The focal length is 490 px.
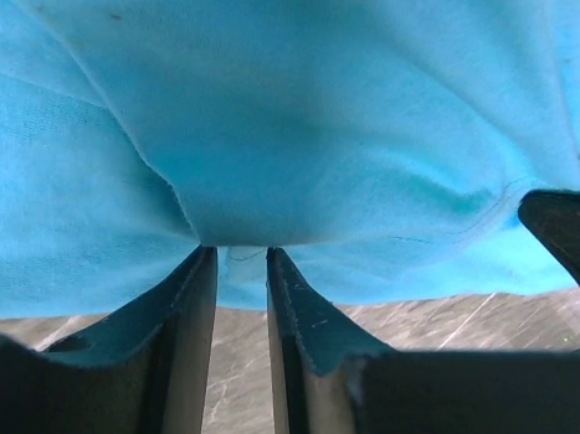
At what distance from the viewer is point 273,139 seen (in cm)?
12.3

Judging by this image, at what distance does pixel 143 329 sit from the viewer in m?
0.08

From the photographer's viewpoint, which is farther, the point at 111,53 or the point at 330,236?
the point at 330,236

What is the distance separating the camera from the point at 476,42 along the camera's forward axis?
109mm

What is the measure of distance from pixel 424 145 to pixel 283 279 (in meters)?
0.06

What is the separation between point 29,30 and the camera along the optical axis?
8.7 cm

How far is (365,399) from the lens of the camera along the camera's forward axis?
0.04 m

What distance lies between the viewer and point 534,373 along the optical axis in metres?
0.03

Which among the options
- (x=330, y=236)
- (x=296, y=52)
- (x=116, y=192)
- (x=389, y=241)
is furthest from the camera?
(x=389, y=241)

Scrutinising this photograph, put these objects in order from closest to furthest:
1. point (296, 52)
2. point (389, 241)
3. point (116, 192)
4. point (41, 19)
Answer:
1. point (41, 19)
2. point (296, 52)
3. point (116, 192)
4. point (389, 241)

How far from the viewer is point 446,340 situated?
0.33 metres

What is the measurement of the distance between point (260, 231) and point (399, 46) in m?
0.06

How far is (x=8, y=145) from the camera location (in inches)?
4.21

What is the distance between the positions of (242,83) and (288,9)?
0.02 metres

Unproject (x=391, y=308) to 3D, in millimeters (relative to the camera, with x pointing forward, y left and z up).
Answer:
(257, -52, -47)

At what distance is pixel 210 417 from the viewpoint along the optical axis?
27.2 cm

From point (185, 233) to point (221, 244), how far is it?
11mm

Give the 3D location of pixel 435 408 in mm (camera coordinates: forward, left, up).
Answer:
(32, -9, -12)

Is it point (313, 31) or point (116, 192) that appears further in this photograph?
point (116, 192)

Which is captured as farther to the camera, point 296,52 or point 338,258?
point 338,258

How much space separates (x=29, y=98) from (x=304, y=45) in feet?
0.20

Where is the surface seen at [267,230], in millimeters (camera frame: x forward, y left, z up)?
(140, 7, -4)

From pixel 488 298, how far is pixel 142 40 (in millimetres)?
269
